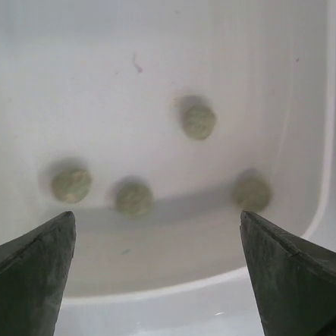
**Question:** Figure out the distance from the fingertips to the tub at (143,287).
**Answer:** ~11 centimetres.

